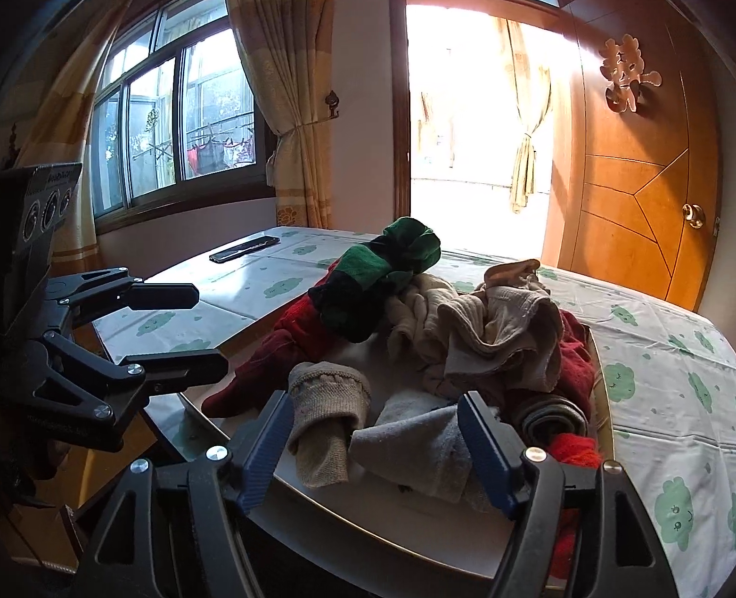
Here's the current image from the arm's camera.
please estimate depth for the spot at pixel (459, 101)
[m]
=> about 2.14m
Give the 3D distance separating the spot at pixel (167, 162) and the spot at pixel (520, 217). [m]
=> about 2.98m
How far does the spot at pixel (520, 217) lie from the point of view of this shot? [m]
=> about 2.53m
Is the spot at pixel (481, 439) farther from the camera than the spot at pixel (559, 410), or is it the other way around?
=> the spot at pixel (559, 410)
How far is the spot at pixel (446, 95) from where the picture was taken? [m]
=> about 2.13m
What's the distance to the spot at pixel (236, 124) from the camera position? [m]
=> about 1.19m
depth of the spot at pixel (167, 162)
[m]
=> about 1.31m
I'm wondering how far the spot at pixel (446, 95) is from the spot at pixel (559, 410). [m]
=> about 2.86m
